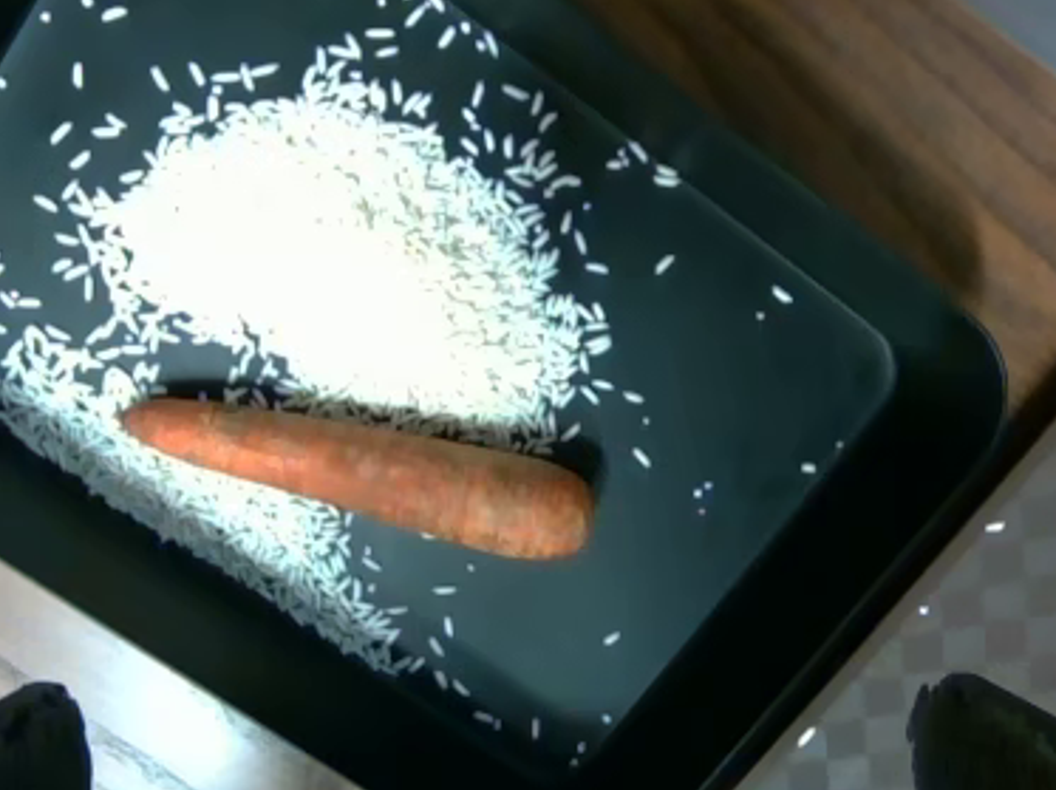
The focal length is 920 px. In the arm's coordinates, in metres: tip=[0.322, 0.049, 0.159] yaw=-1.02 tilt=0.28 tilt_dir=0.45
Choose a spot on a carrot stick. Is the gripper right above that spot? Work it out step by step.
Carrot stick: at (496, 502)
Spot straight below the gripper: (474, 419)
Gap right in the picture ≈ 0.007 m
Gap up in the picture ≈ -0.018 m
Picture right, in the arm's axes = (cos(yaw), sin(yaw)) = (cos(-1.02), sin(-1.02)) = (0.523, -0.852)
Picture up, in the arm's axes = (-sin(yaw), cos(yaw)) = (0.852, 0.523)
Move = gap right · picture right + gap up · picture up = 0.007 · (0.523, -0.852) + (-0.018) · (0.852, 0.523) = (-0.012, -0.015) m
New position = tip + move = (0.322, 0.049) + (-0.012, -0.015) = (0.310, 0.034) m
Length of the move = √((-0.012)² + (-0.015)²) = 0.019 m
Lined up (within 0.02 m)? 0.019 < 0.02, so yes
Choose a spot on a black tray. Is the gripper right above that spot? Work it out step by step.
Black tray: at (867, 372)
Spot straight below the gripper: (474, 419)
Gap right in the picture ≈ 0.111 m
Gap up in the picture ≈ 0.014 m
Picture right, in the arm's axes = (cos(yaw), sin(yaw)) = (cos(-1.02), sin(-1.02)) = (0.523, -0.852)
Picture up, in the arm's axes = (-sin(yaw), cos(yaw)) = (0.852, 0.523)
Move = gap right · picture right + gap up · picture up = 0.111 · (0.523, -0.852) + 0.014 · (0.852, 0.523) = (0.070, -0.087) m
New position = tip + move = (0.322, 0.049) + (0.070, -0.087) = (0.392, -0.038) m
Length of the move = √(0.070² + (-0.087)²) = 0.112 m
Lined up (within 0.02 m)? 0.112 ≥ 0.02, so no
